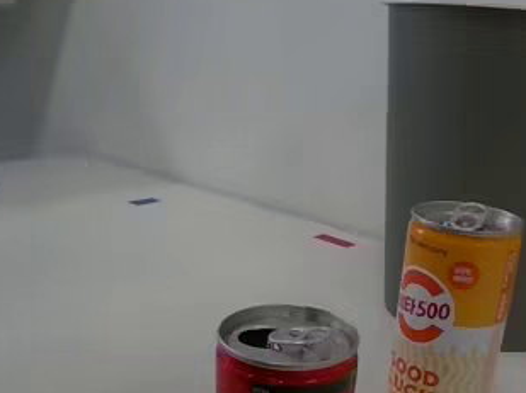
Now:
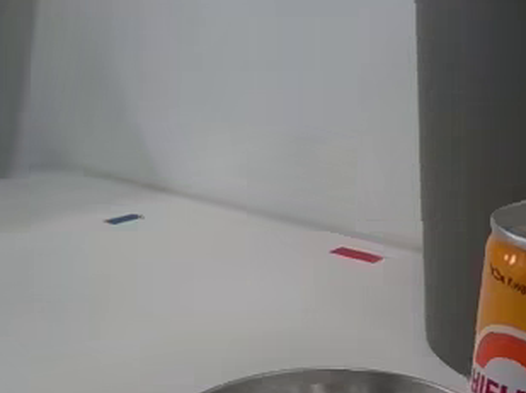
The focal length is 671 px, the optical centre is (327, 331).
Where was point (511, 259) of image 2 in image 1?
[419, 230]
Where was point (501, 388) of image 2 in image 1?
[412, 300]
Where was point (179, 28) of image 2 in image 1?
[199, 45]
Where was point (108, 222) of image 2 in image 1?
[131, 202]
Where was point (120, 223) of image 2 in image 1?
[140, 205]
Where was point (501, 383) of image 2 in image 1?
[412, 297]
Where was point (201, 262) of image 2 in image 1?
[212, 239]
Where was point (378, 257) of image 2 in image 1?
[351, 243]
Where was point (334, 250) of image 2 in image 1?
[316, 236]
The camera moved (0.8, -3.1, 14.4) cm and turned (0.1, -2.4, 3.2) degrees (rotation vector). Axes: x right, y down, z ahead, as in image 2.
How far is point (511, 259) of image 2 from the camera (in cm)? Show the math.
Match in image 1: (419, 230)
Lens distortion: small
Corrected for the turn = (419, 230) rotated by (-0.1, 2.4, -3.2) degrees = (442, 225)
Shift in x = 442 - 511 = -69 px
Pixels from centre = 442 - 327 = 115 px
Depth = (focal length * move right - pixels from centre * move ahead) / shift = (671 * 0.8 - 115 * 14.4) / (-69) = (536.8 - 1656) / (-69) = -1119.2 / (-69) = 16.2 cm
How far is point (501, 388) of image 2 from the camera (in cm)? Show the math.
Match in image 1: (412, 300)
Lens distortion: small
Corrected for the turn = (412, 300) rotated by (-0.1, 2.4, -3.2) degrees = (439, 295)
Shift in y = 295 - 388 = -93 px
Pixels from centre = 295 - 331 = -36 px
Depth = (focal length * move down - pixels from centre * move ahead) / shift = (671 * (-3.1) - (-36) * 14.4) / (-93) = (-2080.1 - (-518.4)) / (-93) = -1561.7 / (-93) = 16.8 cm
